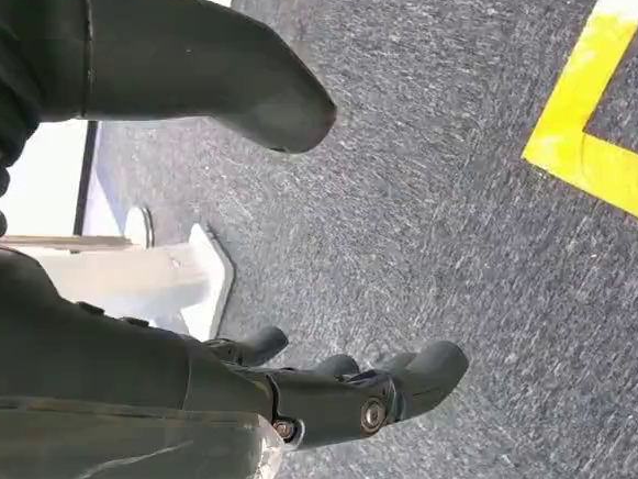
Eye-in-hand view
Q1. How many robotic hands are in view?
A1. There is one robotic hand in view.

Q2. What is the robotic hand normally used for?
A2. Gripping and handling objects.

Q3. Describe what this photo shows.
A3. A dark robotic hand reaches in from the left over a speckled grey floor. Yellow tape forms a corner on the floor at the right. At the left, beyond the hand, are some white objects, including one with a flat base standing on the floor.

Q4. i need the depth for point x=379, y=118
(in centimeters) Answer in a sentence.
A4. The distance from the camera to point x=379, y=118 is 78.0 centimeters.

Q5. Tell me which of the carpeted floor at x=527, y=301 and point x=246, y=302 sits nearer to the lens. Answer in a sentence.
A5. Comparing the carpeted floor at x=527, y=301 and point x=246, y=302, the smaller distance from the camera belongs to the carpeted floor at x=527, y=301.

